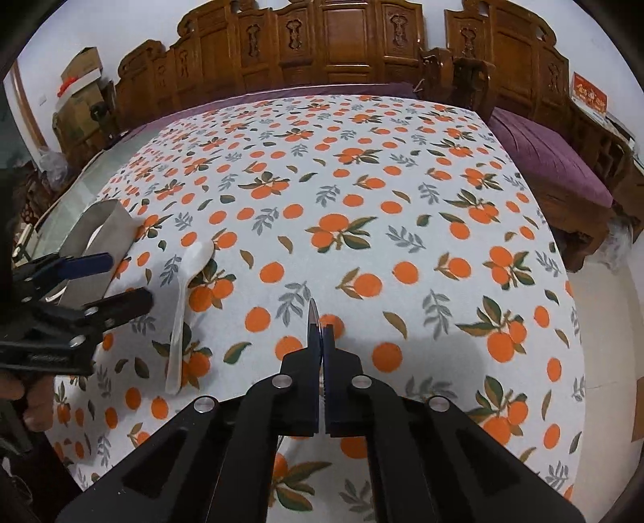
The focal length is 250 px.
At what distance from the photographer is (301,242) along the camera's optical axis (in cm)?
21.9

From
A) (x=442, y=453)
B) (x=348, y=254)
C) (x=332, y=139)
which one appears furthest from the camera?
(x=332, y=139)

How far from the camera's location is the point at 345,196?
0.249m

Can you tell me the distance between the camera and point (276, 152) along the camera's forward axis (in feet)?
1.060

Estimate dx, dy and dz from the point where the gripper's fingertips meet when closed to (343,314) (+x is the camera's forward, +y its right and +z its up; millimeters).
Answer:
(47, 16, 5)

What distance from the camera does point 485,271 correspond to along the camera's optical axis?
0.182 metres

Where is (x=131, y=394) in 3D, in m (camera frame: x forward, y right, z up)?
(0.149, -0.165, -0.108)

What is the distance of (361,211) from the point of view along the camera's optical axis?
23.4cm

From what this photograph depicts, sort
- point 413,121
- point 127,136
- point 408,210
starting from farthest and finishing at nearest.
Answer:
point 127,136
point 413,121
point 408,210

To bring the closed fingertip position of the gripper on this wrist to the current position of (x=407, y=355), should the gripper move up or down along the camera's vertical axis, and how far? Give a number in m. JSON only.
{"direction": "down", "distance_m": 0.020}

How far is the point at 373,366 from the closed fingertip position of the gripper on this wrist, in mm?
49

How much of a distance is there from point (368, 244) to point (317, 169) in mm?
132

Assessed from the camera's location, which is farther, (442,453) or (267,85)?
(267,85)

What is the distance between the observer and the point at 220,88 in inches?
39.56

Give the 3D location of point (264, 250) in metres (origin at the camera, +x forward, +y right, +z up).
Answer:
(0.219, -0.051, 0.019)

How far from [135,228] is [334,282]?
275 millimetres

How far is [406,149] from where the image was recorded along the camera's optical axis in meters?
0.297

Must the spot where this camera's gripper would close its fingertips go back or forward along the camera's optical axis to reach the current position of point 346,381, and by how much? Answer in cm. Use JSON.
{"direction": "back", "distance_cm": 4.8}

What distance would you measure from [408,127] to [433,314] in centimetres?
32.5

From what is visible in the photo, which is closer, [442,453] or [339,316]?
[442,453]

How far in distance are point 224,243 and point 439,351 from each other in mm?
211

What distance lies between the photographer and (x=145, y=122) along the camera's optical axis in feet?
3.928

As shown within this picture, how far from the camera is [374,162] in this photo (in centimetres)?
28.2

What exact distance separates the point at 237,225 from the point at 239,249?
3.3 centimetres

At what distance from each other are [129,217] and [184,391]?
23.8 cm

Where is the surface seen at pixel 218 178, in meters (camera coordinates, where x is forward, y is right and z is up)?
(0.305, -0.141, 0.129)

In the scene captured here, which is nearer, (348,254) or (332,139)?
(348,254)
